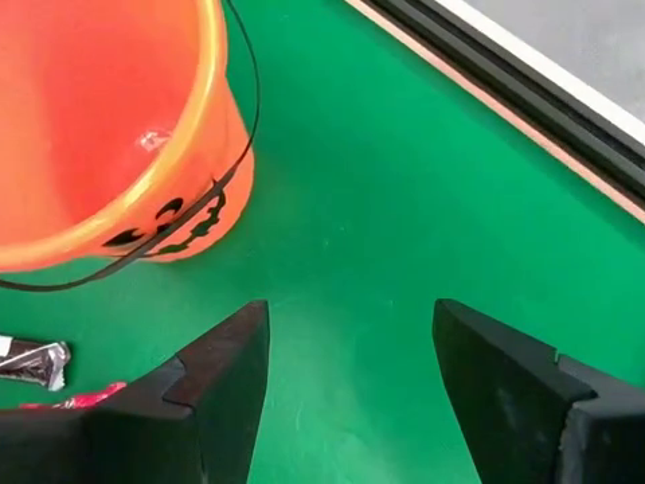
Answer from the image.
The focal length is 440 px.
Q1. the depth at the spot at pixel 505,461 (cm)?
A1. 7.5 cm.

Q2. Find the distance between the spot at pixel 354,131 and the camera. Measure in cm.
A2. 29.3 cm.

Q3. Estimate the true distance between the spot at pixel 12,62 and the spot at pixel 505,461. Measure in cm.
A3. 28.1 cm.

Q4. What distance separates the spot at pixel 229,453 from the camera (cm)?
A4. 7.2 cm.

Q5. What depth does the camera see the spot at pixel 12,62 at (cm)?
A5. 22.7 cm.

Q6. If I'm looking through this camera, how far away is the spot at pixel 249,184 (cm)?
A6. 27.0 cm.

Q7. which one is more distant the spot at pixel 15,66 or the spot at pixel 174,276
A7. The spot at pixel 174,276.

